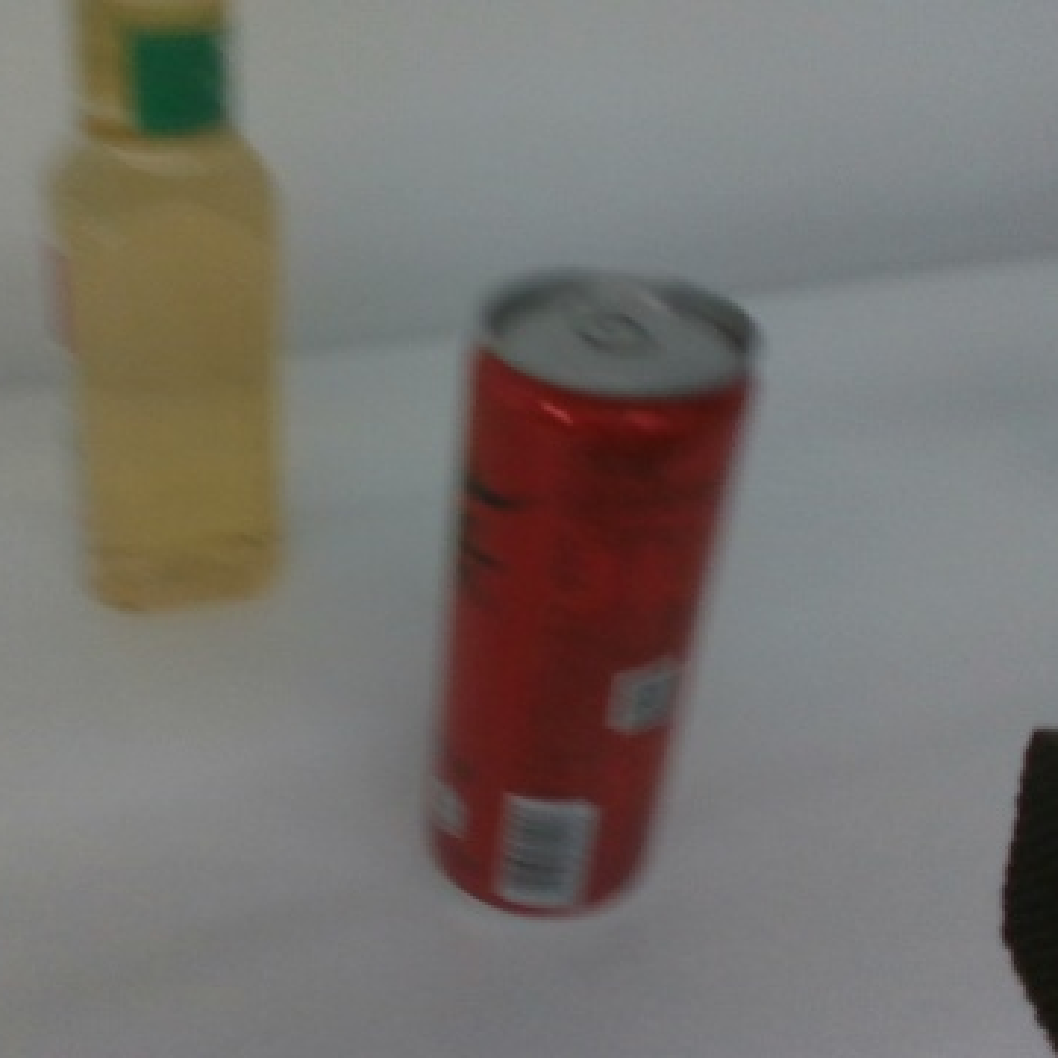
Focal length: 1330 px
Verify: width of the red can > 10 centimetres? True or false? false
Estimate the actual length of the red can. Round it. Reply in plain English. It measures roughly 15 centimetres.
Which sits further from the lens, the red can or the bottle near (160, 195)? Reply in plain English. The bottle lies farther out.
